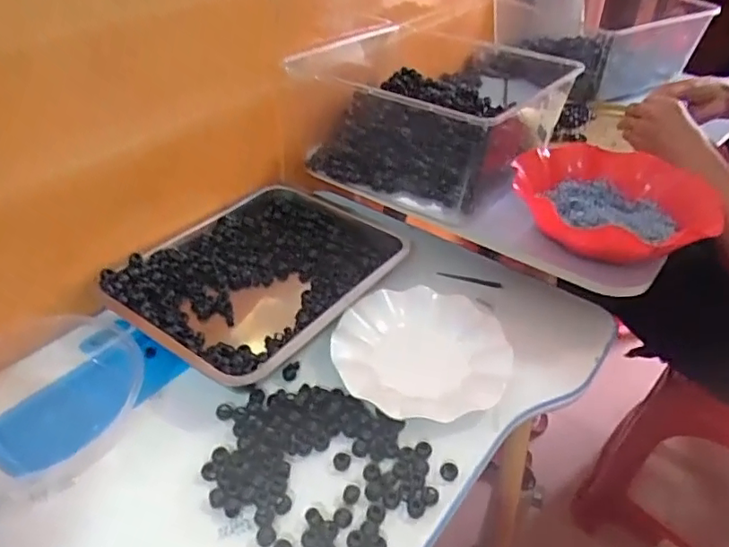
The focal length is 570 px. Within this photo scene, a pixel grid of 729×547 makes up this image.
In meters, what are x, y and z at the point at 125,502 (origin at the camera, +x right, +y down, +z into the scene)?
(-0.199, 0.191, 0.476)

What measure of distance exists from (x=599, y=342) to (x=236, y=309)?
41.5 cm

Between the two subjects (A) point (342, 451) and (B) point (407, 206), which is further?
(B) point (407, 206)

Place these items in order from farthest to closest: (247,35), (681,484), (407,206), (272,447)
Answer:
(681,484) → (407,206) → (247,35) → (272,447)

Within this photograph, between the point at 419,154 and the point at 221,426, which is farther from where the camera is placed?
the point at 419,154

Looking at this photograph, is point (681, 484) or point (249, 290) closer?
point (249, 290)

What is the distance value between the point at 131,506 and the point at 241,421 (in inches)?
4.42

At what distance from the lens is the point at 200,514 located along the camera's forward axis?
0.470m

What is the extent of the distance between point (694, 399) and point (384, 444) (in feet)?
2.205

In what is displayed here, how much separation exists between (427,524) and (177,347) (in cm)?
28.0

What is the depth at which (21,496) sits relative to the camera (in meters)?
0.480

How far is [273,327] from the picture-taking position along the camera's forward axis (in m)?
0.638

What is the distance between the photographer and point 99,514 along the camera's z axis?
0.468 metres

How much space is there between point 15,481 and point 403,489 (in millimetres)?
332

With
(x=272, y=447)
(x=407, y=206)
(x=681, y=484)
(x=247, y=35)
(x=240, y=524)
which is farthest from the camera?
(x=681, y=484)

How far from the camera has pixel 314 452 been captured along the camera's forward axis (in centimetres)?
51.6

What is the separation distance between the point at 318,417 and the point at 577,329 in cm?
32.4

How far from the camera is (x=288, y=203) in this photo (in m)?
0.778

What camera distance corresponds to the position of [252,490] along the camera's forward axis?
1.581ft

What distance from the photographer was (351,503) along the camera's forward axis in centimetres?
47.8

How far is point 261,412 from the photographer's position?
0.538m

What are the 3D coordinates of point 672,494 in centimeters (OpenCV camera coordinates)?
(63.9, 45.9, 118.7)

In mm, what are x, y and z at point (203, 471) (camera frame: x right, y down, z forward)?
(-140, 172, 496)
